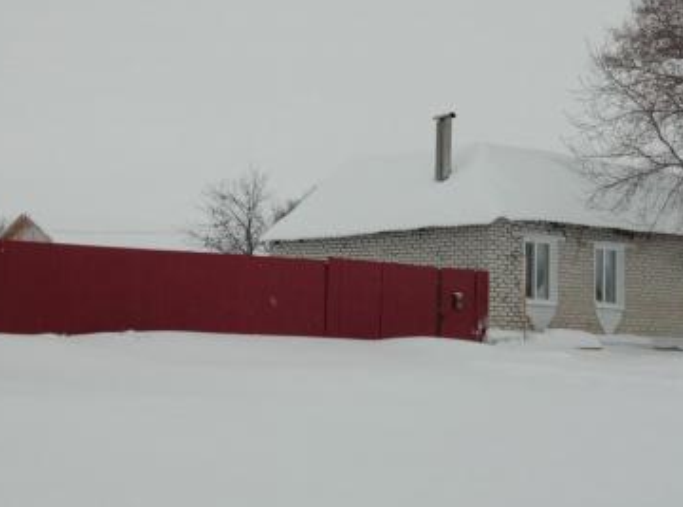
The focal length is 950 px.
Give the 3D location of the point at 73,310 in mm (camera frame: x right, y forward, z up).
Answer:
(-4230, 14828, -898)

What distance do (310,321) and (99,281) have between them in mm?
4302

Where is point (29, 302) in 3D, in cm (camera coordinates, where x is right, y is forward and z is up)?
(-479, 1442, -76)

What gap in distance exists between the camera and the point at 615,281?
25.2 m

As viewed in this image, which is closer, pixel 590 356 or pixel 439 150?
pixel 590 356

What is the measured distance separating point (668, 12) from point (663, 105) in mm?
2139

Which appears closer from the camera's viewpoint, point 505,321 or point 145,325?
point 145,325

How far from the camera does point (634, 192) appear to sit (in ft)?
85.8

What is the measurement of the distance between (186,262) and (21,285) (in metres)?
2.89

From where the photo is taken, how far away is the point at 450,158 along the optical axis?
86.3 ft

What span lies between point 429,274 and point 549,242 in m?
5.44

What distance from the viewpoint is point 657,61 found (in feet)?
72.8

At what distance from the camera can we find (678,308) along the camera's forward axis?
26.5 m

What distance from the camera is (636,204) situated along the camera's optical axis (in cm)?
2659

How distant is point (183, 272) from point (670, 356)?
11.3 m

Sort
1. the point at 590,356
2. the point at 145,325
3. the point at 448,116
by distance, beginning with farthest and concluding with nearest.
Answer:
1. the point at 448,116
2. the point at 590,356
3. the point at 145,325

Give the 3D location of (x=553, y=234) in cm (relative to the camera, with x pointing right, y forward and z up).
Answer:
(526, 2389, 48)

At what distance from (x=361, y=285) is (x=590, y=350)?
665cm

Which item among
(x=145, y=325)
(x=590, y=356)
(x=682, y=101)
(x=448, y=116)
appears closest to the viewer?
(x=145, y=325)

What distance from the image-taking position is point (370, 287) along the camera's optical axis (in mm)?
18702

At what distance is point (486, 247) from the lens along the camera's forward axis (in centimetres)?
2334

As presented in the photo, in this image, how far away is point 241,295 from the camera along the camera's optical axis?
1679 cm

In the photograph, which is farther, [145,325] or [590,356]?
[590,356]
